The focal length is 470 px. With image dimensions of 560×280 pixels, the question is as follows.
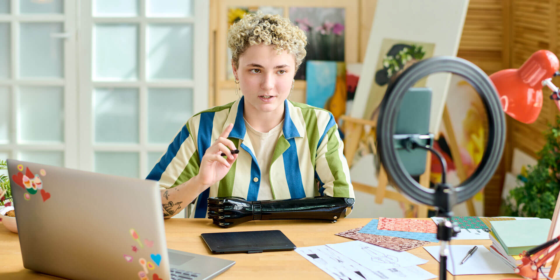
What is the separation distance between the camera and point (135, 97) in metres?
3.24

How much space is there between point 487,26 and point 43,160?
10.5 ft

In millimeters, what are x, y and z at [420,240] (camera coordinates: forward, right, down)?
(1260, 373, 267)

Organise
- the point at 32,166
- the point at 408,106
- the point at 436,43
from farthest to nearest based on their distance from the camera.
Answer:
the point at 436,43
the point at 408,106
the point at 32,166

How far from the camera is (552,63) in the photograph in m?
0.98

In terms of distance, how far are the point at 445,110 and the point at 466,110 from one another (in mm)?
273

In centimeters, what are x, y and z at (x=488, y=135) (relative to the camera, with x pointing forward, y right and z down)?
(76, 33, -1)

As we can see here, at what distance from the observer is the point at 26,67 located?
3205 millimetres

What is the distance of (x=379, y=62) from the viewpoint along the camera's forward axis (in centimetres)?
297

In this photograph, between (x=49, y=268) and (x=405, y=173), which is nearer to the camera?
(x=405, y=173)

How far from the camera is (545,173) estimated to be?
2402 millimetres

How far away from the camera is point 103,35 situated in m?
3.19

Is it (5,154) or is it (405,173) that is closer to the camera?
(405,173)

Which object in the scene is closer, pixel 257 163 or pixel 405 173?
pixel 405 173

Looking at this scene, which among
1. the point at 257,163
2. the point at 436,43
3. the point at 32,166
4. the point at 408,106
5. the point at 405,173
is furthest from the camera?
the point at 436,43

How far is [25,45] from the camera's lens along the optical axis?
10.4 ft

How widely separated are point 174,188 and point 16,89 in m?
2.33

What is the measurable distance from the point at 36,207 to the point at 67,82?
2.46 metres

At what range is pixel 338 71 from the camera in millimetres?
3215

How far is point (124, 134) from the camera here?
10.7 feet

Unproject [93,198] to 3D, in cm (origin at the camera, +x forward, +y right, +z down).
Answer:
(89, -35, 11)

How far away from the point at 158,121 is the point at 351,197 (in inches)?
81.5

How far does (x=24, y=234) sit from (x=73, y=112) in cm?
238
